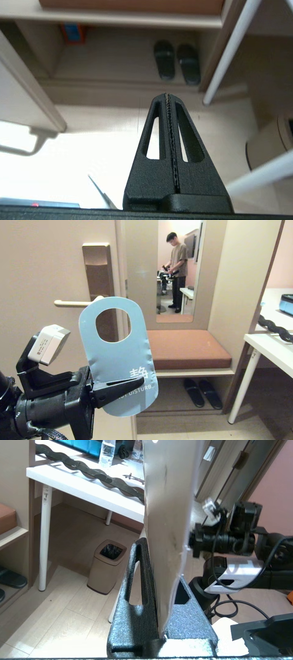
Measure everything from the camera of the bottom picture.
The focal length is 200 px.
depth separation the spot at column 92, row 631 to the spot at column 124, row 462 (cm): 16.1
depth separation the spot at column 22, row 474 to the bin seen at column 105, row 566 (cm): 40.3
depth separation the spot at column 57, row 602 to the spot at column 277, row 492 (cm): 50.3
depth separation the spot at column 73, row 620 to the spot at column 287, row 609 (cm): 87.5
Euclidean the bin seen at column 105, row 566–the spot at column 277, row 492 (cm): 145.1
